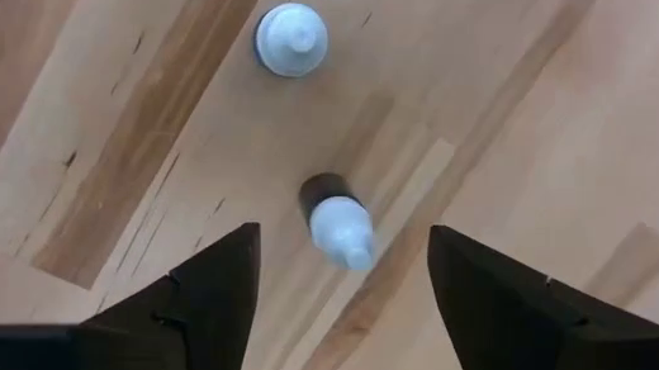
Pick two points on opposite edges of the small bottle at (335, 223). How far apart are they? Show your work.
Actual span: about 1.7 cm
Endpoints: (311, 232), (367, 213)
Span in pixels = sqrt((367 - 311)^2 + (232 - 213)^2) = 59 px
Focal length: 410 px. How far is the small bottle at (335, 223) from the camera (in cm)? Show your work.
Depth = focal length * actual span / span in pixels = 410 * 1.7 / 59 = 11.8 cm
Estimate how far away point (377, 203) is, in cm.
15.5
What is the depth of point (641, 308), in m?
0.197
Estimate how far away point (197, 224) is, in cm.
14.5
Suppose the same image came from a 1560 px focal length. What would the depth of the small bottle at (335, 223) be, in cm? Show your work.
Depth = focal length * actual span / span in pixels = 1560 * 1.7 / 59 = 44.9 cm
